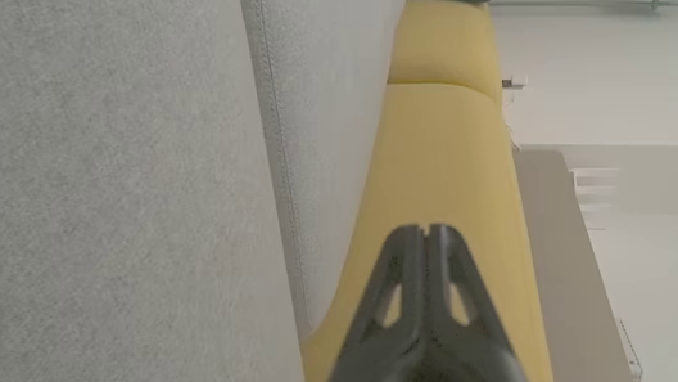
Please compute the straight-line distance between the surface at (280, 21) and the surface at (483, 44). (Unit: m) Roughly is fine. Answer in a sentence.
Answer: In the real scene, the surface at (280, 21) and the surface at (483, 44) are separated by 1.6 m, point to point.
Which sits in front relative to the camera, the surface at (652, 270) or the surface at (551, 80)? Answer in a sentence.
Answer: When the surface at (652, 270) and the surface at (551, 80) are compared by distance to the camera, the closer is the surface at (652, 270).
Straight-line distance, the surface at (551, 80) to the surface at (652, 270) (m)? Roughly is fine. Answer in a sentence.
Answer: The actual distance between the surface at (551, 80) and the surface at (652, 270) is close to 1.0 m.
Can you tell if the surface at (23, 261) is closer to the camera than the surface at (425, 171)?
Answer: yes
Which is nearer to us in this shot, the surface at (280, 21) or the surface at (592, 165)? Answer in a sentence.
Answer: Depth-wise, of the surface at (280, 21) and the surface at (592, 165), the nearer is the surface at (280, 21).
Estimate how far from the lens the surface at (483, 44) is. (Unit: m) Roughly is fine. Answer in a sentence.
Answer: The surface at (483, 44) is at a depth of 2.1 m.
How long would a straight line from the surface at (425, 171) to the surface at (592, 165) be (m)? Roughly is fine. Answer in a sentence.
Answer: The real-world distance between the surface at (425, 171) and the surface at (592, 165) is approximately 1.0 m.
